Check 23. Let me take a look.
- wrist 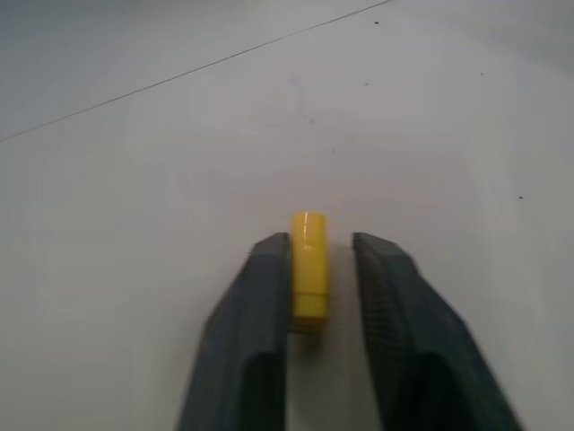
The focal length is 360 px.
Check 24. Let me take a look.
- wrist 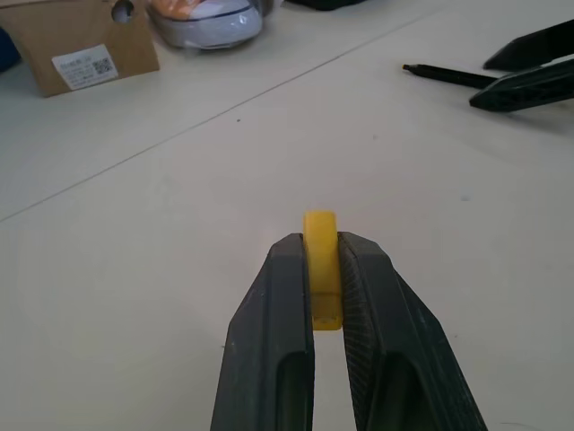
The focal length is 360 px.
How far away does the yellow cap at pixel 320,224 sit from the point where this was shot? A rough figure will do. The camera is separated from the yellow cap at pixel 320,224 by 95 millimeters.
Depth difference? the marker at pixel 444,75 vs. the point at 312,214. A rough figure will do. The distance from the camera to the marker at pixel 444,75 minus the distance to the point at 312,214 comes out to 207 millimeters.
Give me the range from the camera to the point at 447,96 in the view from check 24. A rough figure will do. Along the camera's viewing axis, the point at 447,96 in the view from check 24 is 290 millimeters out.
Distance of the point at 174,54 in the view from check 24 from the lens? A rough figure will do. The photo places the point at 174,54 in the view from check 24 at a depth of 392 millimeters.
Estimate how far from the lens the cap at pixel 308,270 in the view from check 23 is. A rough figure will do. Looking through the camera, the cap at pixel 308,270 in the view from check 23 is about 88 millimeters away.
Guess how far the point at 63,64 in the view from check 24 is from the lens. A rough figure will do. The distance from the camera to the point at 63,64 in the view from check 24 is 332 millimeters.
